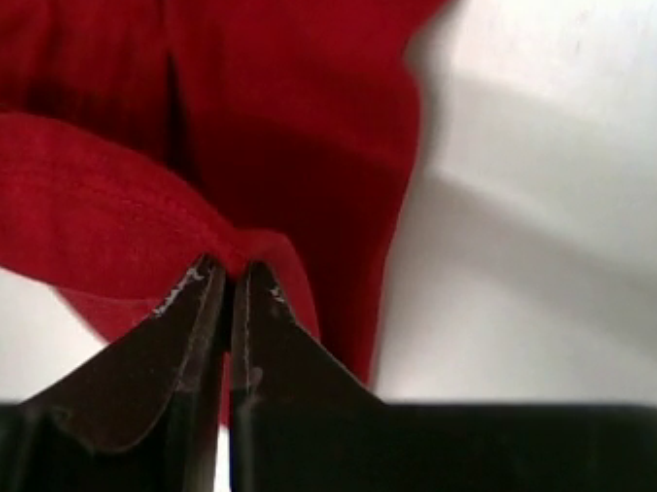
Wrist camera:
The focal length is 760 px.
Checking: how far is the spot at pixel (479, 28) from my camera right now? Roughly 210 mm from the viewpoint.
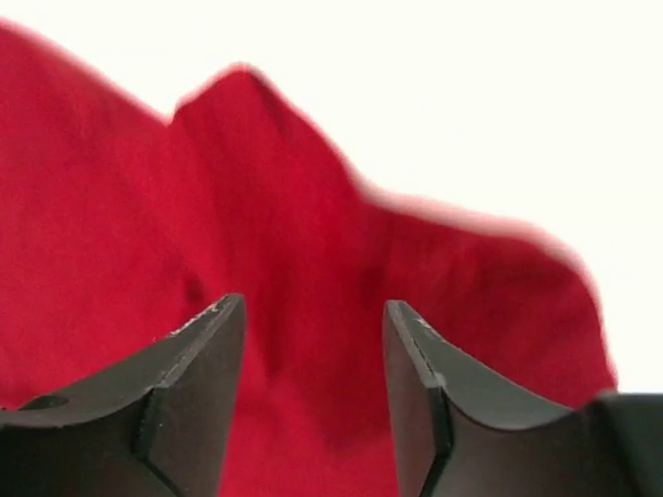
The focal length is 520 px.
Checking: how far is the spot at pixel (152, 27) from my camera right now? Roughly 263 mm from the viewpoint.
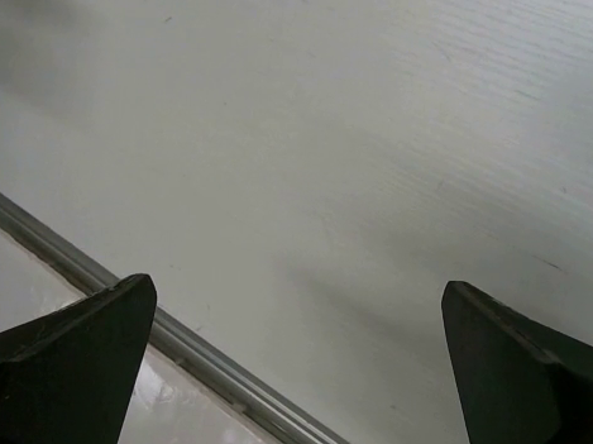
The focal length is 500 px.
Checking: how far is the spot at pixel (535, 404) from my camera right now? Roughly 87 mm from the viewpoint.
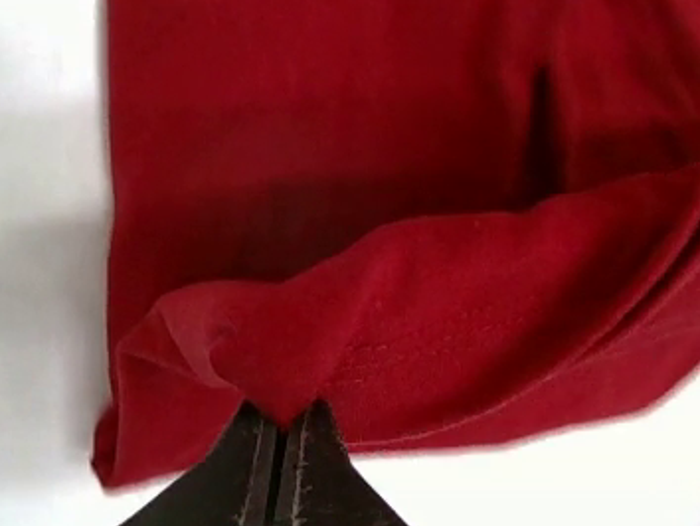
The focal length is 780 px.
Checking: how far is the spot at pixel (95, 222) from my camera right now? Roughly 217 mm from the viewpoint.
